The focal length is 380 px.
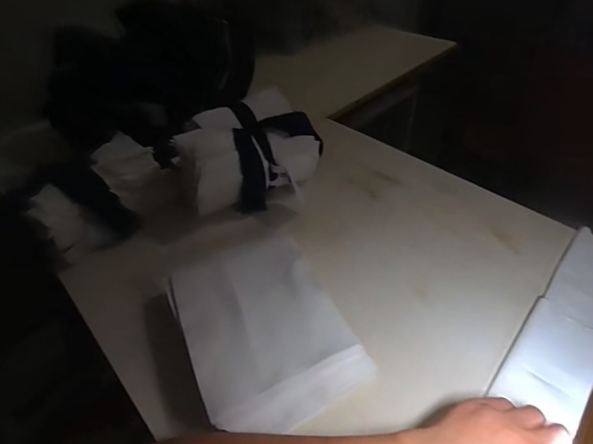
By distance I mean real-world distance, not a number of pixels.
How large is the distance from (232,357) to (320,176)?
0.345 m

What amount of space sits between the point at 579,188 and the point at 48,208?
2.060 meters

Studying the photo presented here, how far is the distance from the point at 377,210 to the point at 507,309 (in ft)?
0.735

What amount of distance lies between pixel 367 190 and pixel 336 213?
0.074 metres

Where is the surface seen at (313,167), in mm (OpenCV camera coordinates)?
(26, -84, 575)

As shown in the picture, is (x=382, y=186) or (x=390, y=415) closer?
(x=390, y=415)

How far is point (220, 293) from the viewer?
1.337ft

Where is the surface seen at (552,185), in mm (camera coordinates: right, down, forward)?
(1250, -178, 1842)

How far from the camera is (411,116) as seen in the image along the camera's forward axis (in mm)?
1166

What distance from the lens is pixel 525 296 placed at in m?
0.426

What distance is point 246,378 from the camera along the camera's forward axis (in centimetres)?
34.0

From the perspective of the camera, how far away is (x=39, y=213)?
1.561ft

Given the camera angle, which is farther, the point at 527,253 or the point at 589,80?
the point at 589,80

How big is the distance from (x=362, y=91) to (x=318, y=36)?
41.9 centimetres

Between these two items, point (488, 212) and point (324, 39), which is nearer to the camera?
point (488, 212)

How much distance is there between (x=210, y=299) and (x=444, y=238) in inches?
12.85

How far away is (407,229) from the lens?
0.542 meters

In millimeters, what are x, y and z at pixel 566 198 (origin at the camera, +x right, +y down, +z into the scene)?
(1287, -114, 1797)

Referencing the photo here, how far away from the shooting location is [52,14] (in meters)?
0.685

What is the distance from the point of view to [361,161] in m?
0.657

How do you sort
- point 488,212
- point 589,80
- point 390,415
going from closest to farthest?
1. point 390,415
2. point 488,212
3. point 589,80

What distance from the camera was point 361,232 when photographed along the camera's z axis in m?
0.541

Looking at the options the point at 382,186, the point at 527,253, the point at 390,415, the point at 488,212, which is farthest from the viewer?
the point at 382,186
